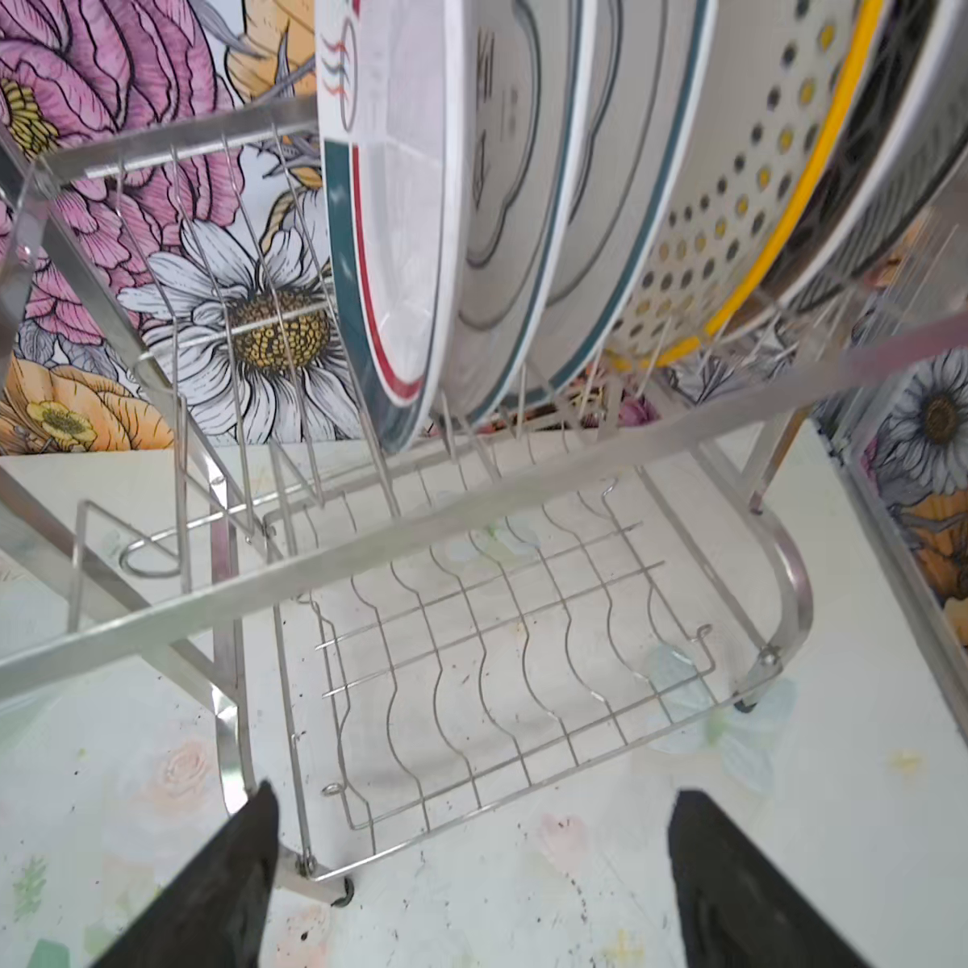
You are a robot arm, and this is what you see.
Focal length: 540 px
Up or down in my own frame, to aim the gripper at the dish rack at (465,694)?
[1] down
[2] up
[1]
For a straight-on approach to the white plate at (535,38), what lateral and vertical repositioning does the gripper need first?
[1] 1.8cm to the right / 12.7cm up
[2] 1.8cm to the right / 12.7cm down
[1]
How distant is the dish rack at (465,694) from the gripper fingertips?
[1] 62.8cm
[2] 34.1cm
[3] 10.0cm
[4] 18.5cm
[2]
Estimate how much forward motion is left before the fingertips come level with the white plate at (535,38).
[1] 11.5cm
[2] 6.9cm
[1]
